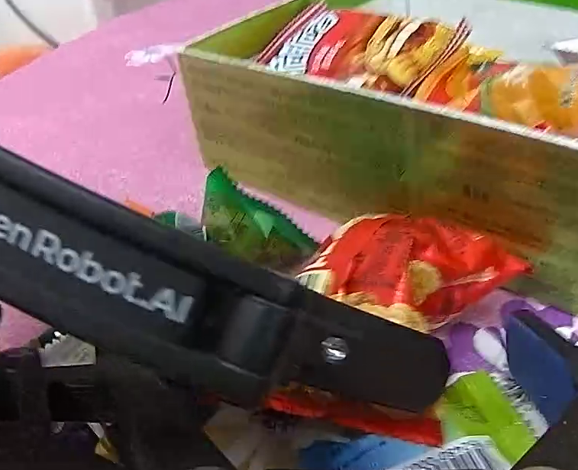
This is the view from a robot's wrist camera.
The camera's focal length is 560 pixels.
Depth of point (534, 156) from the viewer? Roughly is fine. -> 16 cm
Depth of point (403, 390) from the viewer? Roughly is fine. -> 12 cm
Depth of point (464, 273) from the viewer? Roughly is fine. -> 16 cm
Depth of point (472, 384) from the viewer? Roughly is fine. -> 17 cm
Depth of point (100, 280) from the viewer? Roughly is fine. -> 7 cm
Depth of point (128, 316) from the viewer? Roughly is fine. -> 7 cm
